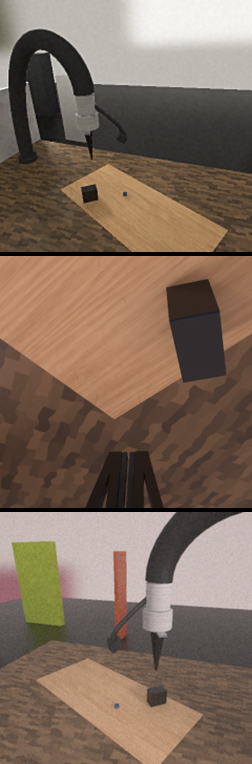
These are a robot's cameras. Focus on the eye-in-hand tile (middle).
**What's the camera's distance to the block at pixel (196, 330), in cm?**
19.5

**Is it the surface at (50, 321) or the surface at (139, 448) that's closer to the camera?**
surface at (50, 321)

**Given 22 centimeters, is the surface at (18, 443) nearer the camera than that? Reply YES or NO.**
NO

**Not the pixel distance, the real one: how far is the surface at (222, 299) from the block at pixel (196, 330), in cm?**
5.8

**I want to know how far the surface at (238, 401) is from the camera. Give it in cm.**
30.9

